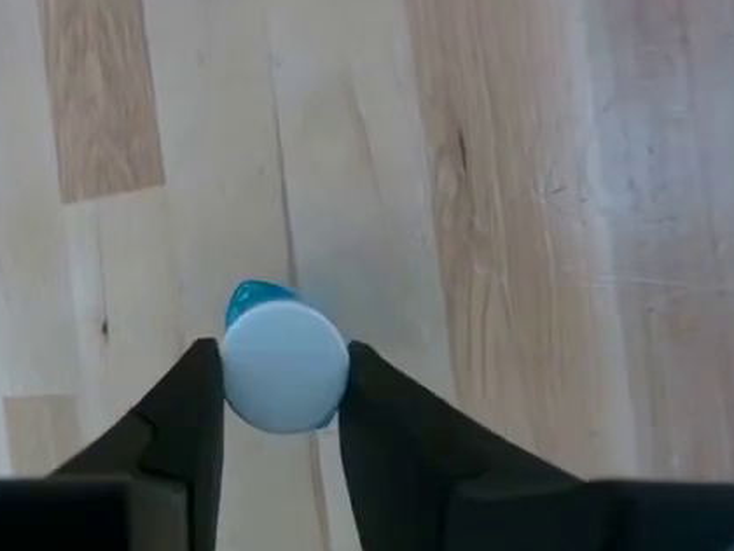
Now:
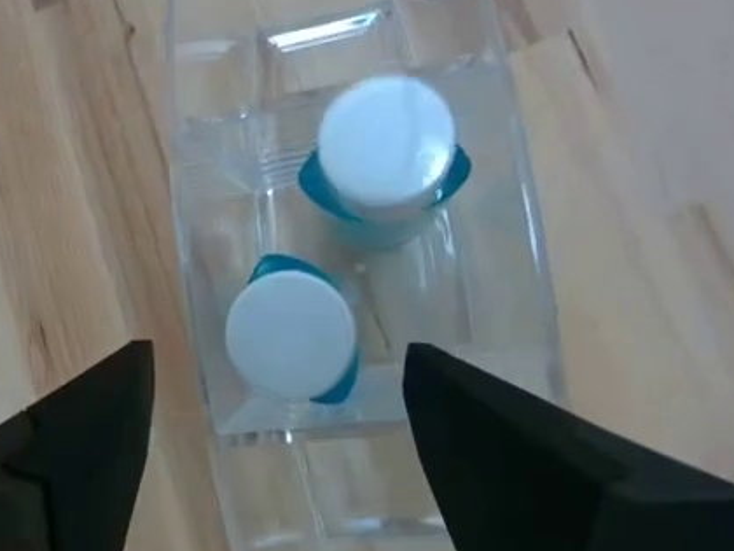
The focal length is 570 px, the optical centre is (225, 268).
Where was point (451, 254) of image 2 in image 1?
out of view
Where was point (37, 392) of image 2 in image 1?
[439, 219]
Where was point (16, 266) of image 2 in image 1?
[438, 50]
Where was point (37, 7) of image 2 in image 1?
out of view
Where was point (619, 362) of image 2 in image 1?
out of view
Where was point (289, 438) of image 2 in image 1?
out of view
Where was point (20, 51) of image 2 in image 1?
out of view
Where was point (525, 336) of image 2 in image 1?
out of view
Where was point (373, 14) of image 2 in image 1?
out of view
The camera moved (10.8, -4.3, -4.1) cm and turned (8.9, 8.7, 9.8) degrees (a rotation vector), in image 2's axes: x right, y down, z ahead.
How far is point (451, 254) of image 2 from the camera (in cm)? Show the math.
In image 1: out of view, so can't triangulate
Depth ≈ 18.2 cm
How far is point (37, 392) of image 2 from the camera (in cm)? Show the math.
In image 1: (439, 219)
Lens distortion: small
Corrected for the turn = (439, 219) rotated by (-8.9, -8.7, -9.8) degrees = (341, 281)
Disparity in x = 341 - 37 = 304 px
Pixels from centre = 341 - 225 = 116 px
Depth = (focal length * move right - pixels from centre * move ahead) / disparity = (570 * 10.8 - 116 * (-4.1)) / 304 = (6156 - (-475.6)) / 304 = 6631.6 / 304 = 21.8 cm
